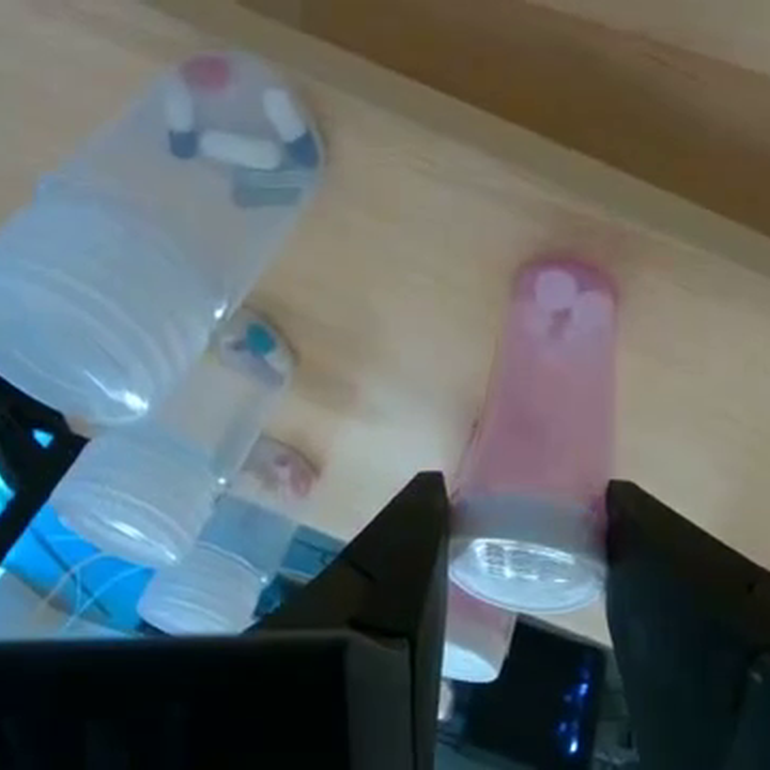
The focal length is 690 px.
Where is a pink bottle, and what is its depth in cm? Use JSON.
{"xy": [527, 548], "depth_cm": 9.3}
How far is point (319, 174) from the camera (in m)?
0.136
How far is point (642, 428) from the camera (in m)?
0.176
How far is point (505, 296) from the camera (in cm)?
15.2
